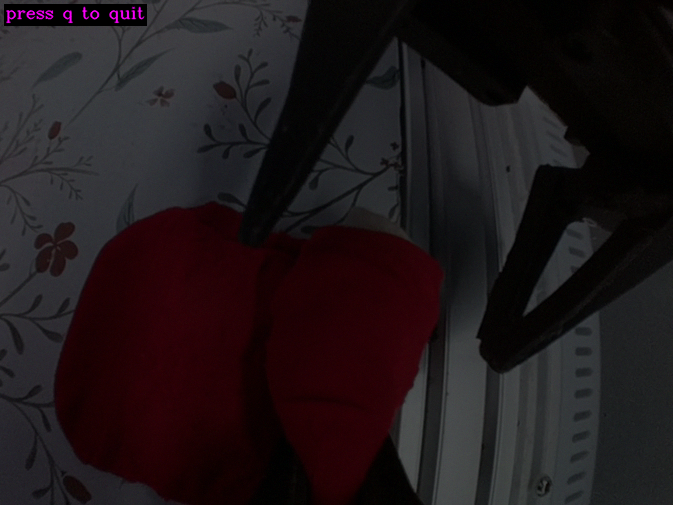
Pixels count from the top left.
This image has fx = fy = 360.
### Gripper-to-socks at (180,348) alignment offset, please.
left: 43 mm, up: 23 mm

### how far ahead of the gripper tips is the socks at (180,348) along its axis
7 mm

